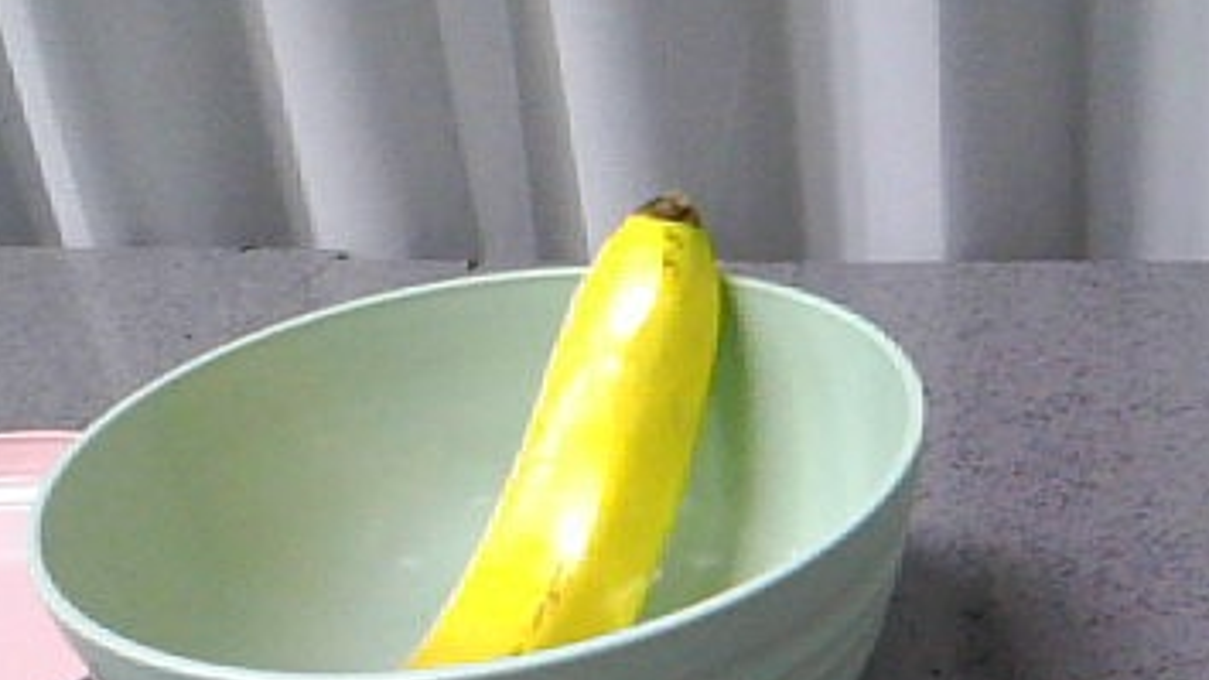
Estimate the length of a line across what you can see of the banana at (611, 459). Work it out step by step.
Physical span ~ 4.1 cm
Edge pixels: (531, 423), (680, 490)
Span in the image = sqrt((680 - 531)**2 + (490 - 423)**2) = 163 px
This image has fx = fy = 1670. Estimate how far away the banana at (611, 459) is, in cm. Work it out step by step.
Depth = focal length * physical span / span in the image = 1670 * 4.1 / 163 = 42.0 cm
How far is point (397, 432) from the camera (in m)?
0.46
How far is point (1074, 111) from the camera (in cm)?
69.0
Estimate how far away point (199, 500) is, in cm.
41.8
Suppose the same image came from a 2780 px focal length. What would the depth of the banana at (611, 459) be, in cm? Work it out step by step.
Depth = focal length * physical span / span in the image = 2780 * 4.1 / 163 = 69.9 cm
